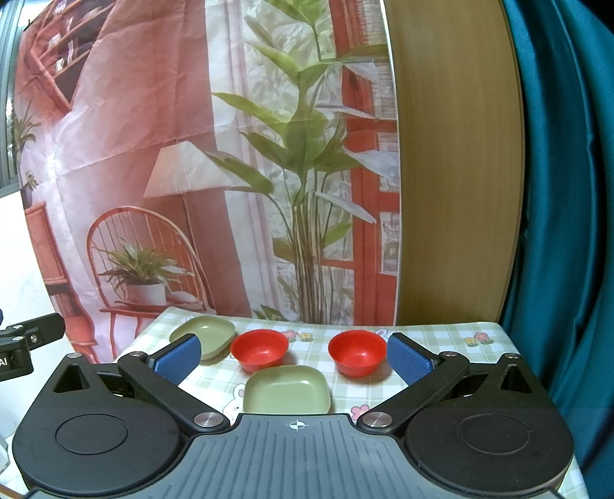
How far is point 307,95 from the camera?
514 millimetres

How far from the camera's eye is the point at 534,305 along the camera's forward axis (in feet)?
1.594

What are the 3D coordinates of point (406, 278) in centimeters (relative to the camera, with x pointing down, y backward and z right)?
(2.4, -66.9, 27.8)

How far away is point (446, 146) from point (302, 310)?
1.796ft

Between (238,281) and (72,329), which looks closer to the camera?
(238,281)

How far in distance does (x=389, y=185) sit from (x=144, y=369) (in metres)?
0.591

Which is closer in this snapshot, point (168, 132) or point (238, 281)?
point (168, 132)

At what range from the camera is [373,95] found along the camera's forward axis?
49.6 cm

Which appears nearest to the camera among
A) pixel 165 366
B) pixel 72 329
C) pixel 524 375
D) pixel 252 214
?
pixel 524 375

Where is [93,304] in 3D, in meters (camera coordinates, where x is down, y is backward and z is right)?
(0.130, -0.854, -0.724)

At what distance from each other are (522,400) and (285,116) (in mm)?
608

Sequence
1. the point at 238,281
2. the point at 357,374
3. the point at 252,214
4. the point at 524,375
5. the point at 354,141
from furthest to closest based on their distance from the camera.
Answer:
1. the point at 238,281
2. the point at 252,214
3. the point at 354,141
4. the point at 357,374
5. the point at 524,375

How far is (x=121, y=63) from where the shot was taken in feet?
1.626

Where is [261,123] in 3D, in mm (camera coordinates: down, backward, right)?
(-307, -553, -66)

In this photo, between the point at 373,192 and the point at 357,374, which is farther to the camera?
the point at 373,192

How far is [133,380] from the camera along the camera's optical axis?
2.75 inches

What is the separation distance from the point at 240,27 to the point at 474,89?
0.531 meters

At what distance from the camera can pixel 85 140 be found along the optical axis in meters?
0.590

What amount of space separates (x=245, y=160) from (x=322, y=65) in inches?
10.64

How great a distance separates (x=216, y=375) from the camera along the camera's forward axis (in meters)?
0.553

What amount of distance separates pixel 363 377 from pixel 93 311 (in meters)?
0.943

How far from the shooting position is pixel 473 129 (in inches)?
19.14

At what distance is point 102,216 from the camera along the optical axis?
2.263 feet
